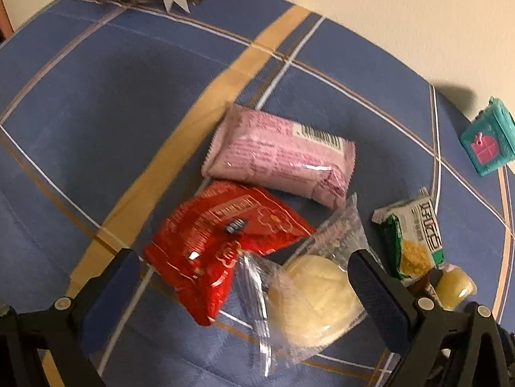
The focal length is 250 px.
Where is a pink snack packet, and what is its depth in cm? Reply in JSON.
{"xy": [259, 148], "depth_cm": 14.8}
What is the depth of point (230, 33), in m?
0.236
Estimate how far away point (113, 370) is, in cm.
11.0
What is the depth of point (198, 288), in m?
0.111
